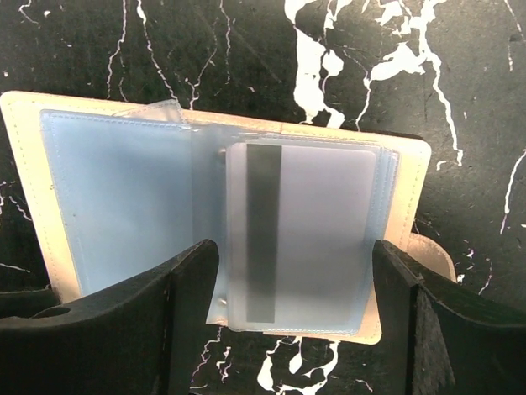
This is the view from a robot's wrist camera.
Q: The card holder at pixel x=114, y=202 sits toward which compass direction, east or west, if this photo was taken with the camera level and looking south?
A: east
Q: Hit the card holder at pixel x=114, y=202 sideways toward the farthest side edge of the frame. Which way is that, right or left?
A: right
